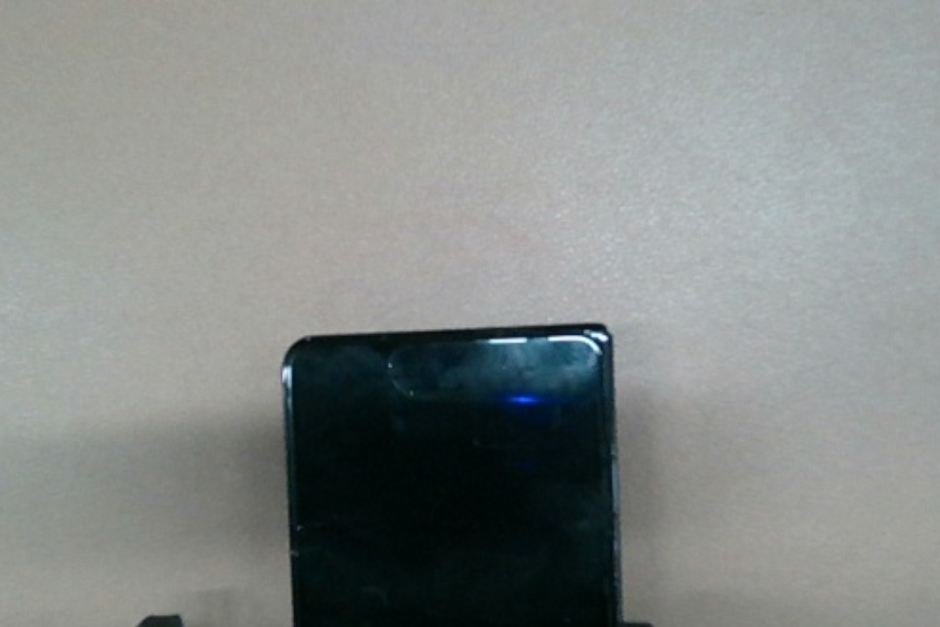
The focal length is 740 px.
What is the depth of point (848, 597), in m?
0.158
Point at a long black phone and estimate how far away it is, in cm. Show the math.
Location: (455, 459)
Edge pixels: (292, 582), (616, 570)
Apparent span = √((616 − 292)² + (582 − 570)²) = 324 px
True span ≈ 6.6 cm
Depth = focal length × true span / apparent span = 740 × 6.6 / 324 = 15.1 cm
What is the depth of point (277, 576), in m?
0.172
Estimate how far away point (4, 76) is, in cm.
17.6
